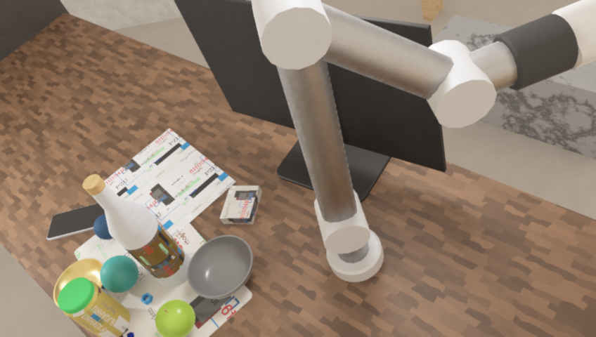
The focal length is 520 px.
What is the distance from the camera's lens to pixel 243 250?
1.02 m

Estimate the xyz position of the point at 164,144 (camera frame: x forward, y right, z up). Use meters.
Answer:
(1.312, -0.334, 0.061)

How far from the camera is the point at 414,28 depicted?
70.7 centimetres

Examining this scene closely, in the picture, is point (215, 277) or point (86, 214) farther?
point (86, 214)

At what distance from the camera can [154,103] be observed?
56.56 inches

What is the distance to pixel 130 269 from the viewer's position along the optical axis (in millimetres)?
1024

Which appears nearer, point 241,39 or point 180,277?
point 241,39

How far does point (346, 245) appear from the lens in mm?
848

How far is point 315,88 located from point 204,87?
858 mm

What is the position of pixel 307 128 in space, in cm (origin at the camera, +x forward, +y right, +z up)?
(66.6, 1.2, 5.1)

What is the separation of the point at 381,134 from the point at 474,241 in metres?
0.25

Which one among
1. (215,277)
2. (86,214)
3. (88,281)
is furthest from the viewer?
(86,214)

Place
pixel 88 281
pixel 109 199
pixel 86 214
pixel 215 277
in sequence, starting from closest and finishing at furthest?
pixel 109 199, pixel 88 281, pixel 215 277, pixel 86 214

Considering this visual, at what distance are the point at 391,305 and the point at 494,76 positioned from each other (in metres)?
0.43

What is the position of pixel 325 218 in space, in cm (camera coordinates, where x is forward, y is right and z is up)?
(83.0, 4.3, -8.0)

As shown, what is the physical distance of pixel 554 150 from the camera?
2.01 metres

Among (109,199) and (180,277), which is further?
(180,277)

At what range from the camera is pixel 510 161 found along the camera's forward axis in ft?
6.68

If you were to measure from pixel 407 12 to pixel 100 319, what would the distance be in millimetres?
2362

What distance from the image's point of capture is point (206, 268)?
1.03 m

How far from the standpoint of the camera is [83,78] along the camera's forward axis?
5.315 ft

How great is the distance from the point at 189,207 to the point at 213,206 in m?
0.06

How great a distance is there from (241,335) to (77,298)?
0.29 m
